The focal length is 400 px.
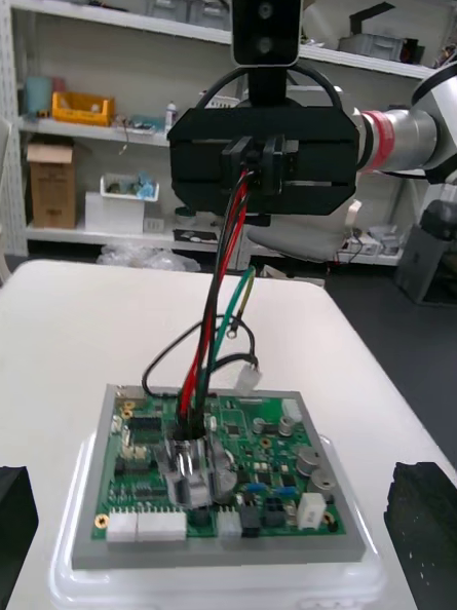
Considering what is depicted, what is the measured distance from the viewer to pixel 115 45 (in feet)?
7.989

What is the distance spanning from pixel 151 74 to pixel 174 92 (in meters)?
0.177

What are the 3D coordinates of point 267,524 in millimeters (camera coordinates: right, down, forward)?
(26, 147, 272)

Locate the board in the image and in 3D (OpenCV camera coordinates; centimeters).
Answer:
(287, 477), at (4.5, 13.3, 31.3)

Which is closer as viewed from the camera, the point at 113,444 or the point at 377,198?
the point at 113,444

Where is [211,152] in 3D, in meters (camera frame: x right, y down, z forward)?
(-0.011, -0.098, 0.256)

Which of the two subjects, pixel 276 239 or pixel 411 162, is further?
pixel 276 239

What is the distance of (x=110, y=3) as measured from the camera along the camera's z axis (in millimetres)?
2320

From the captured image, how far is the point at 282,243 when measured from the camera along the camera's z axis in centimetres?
205.0

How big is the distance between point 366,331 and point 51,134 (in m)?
2.218

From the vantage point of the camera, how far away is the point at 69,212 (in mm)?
2548

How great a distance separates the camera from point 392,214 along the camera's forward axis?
10.631ft

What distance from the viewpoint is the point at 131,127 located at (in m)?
2.360

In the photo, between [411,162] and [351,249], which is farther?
[351,249]

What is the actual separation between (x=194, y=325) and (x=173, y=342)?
7.0cm

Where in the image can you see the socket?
(190, 463)

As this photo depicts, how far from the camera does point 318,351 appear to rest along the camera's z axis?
0.760 m

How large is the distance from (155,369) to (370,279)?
2.638m

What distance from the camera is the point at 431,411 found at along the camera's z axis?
1.742m
